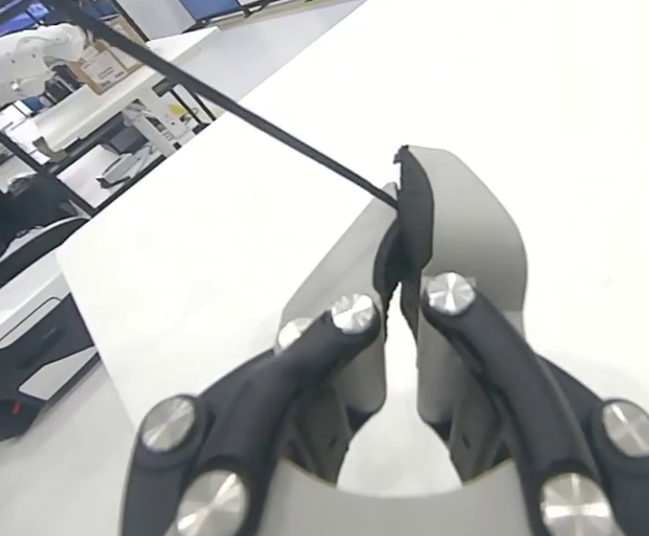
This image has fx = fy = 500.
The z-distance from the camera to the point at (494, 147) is 280 millimeters.
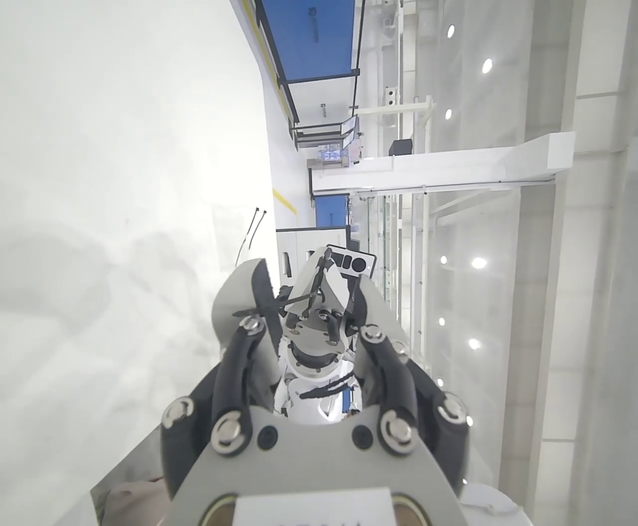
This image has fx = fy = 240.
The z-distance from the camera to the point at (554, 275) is 2507 millimeters.
